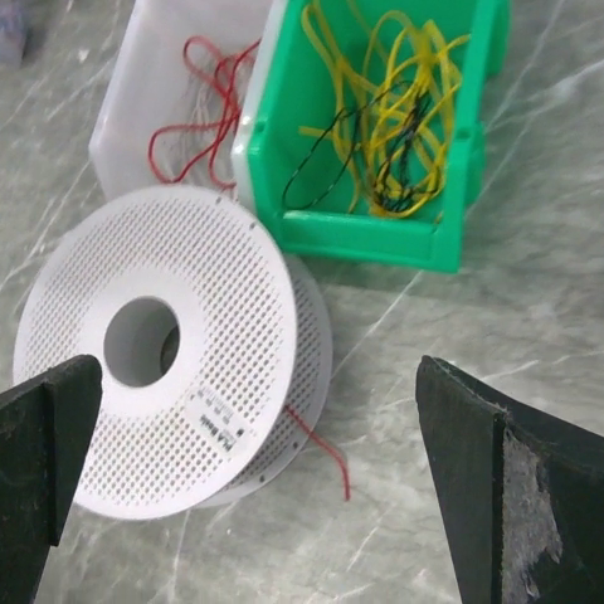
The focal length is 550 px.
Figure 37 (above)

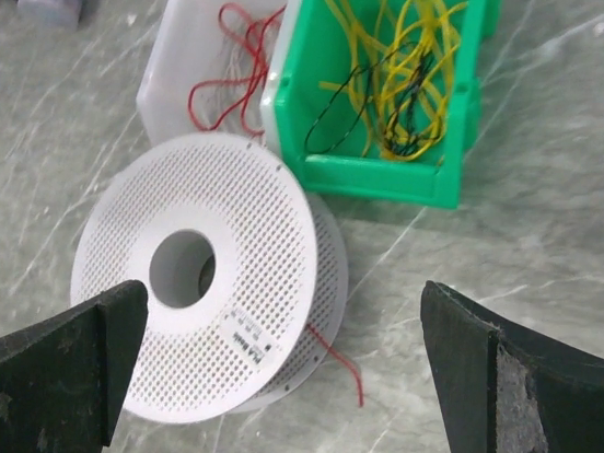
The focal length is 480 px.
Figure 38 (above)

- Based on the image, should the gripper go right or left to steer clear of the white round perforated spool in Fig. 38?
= right
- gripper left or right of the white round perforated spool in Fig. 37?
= right
